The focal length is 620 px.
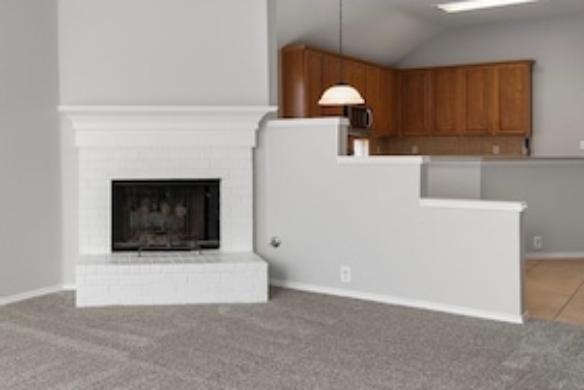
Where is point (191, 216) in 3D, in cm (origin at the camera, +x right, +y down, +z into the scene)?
(-88, 18, 530)

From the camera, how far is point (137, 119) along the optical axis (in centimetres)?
487

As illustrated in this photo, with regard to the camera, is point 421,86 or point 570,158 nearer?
point 570,158

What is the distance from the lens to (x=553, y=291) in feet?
18.6

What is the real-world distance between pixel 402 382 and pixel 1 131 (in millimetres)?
3256

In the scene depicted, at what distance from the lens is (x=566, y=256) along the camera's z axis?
732 centimetres

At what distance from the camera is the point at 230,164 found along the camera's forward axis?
5189 mm

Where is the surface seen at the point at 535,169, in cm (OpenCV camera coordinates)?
(246, -30, 721)

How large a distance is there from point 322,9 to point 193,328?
4.29m

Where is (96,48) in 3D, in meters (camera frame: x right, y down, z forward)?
(-1.62, -1.21, 4.89)

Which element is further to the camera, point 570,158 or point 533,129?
point 533,129

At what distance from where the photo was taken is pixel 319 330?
167 inches

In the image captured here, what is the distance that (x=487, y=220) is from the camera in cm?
470

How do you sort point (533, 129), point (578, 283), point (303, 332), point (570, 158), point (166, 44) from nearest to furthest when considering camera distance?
point (303, 332), point (166, 44), point (578, 283), point (570, 158), point (533, 129)

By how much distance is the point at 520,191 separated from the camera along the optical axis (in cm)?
718

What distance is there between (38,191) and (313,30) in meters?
3.95

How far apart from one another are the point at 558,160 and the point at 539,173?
0.22 meters

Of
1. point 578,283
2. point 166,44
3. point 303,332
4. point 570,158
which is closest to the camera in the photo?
point 303,332

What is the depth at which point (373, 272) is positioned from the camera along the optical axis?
16.8ft

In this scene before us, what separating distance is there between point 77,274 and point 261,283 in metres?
1.40

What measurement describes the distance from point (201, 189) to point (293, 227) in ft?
2.71

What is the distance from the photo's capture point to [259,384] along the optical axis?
3.25 m

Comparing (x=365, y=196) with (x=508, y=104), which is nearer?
(x=365, y=196)
